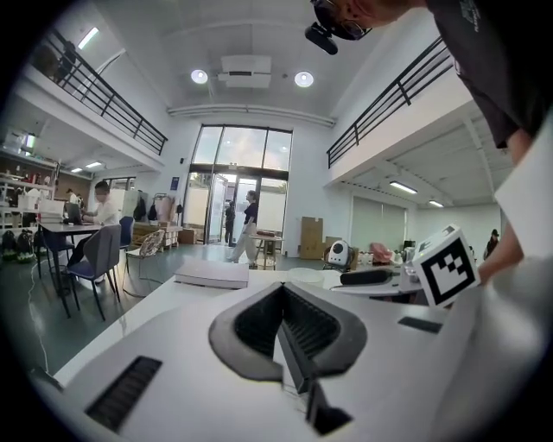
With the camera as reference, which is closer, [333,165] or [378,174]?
[378,174]

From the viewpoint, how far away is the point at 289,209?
13.118 feet

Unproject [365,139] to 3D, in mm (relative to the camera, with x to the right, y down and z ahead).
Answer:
(1924, -1771, 2256)

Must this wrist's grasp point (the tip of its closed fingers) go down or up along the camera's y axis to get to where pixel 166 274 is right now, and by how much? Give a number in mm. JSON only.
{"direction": "down", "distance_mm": 799}

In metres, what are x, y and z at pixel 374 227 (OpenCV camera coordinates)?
(3.790, 0.277, 4.421)

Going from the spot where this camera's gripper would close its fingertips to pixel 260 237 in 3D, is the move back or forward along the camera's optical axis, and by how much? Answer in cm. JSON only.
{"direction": "forward", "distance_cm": 175.5}

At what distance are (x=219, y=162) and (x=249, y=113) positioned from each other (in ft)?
6.79

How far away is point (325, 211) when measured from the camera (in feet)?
13.52

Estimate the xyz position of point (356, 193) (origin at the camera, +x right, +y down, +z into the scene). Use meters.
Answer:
(2.872, -0.973, 4.293)

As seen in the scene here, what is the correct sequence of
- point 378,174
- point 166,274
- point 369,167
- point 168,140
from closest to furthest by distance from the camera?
point 166,274 → point 369,167 → point 378,174 → point 168,140

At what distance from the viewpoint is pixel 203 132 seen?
390.0 centimetres

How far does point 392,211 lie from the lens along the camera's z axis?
452.5 centimetres

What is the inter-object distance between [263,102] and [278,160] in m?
2.13

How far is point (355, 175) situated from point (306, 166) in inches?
62.05

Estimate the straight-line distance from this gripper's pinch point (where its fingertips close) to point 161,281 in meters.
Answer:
2.23

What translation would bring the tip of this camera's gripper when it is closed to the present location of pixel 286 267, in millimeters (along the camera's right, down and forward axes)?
(194, 1017, 2764)

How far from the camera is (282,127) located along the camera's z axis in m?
4.17

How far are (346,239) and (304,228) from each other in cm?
170.1

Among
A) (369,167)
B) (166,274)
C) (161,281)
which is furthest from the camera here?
(369,167)

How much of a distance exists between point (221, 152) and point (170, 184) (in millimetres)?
2005

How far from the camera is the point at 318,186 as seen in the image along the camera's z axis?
4.10 metres

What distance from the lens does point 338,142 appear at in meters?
3.41

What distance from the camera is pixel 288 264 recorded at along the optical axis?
10.069ft

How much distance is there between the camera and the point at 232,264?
1.651 ft

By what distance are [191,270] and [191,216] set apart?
14.089ft
